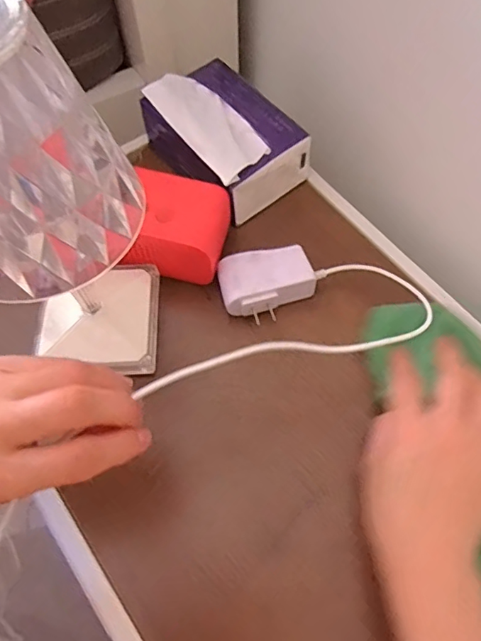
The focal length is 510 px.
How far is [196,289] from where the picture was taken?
0.428m

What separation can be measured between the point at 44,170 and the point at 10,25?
5.5cm

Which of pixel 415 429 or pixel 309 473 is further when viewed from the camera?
pixel 309 473

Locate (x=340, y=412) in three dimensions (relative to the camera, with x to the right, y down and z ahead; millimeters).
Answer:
(73, 66, 373)

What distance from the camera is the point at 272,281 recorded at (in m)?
0.394

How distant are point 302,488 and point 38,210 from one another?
0.836 ft

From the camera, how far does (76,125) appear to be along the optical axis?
0.216 metres

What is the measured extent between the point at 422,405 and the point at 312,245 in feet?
0.675

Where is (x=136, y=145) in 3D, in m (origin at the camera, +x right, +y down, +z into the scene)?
(-0.101, -0.172, 0.497)

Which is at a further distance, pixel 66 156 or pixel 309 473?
pixel 309 473

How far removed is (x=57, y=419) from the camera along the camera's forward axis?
242mm

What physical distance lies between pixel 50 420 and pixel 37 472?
0.024 meters

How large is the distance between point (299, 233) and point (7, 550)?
1.522 ft

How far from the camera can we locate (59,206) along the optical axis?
23.1 centimetres

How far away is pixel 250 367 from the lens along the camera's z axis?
0.398m

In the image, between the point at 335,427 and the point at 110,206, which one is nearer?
the point at 110,206

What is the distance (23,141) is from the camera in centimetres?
20.0

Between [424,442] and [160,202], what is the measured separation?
0.255m

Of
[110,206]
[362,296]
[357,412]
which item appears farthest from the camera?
[362,296]

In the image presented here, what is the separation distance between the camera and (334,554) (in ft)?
1.138

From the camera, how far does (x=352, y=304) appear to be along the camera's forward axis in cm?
41.2

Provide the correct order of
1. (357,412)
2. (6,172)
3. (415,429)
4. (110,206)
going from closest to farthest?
(6,172)
(110,206)
(415,429)
(357,412)

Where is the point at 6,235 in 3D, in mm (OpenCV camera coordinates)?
(-101, -37, 226)
